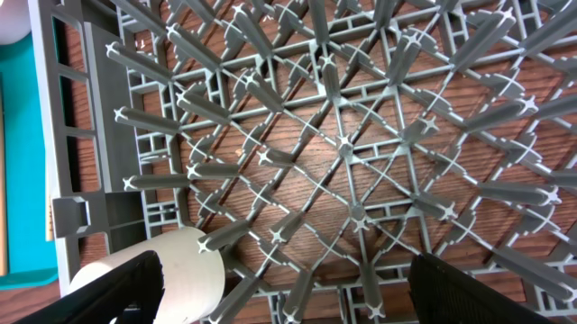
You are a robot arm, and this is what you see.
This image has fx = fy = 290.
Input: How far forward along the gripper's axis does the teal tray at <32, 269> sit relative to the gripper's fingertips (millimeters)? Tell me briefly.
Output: Approx. 181 mm.
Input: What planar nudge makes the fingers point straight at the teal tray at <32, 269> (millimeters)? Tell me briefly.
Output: I'd say 296 mm to the left and 185 mm down.
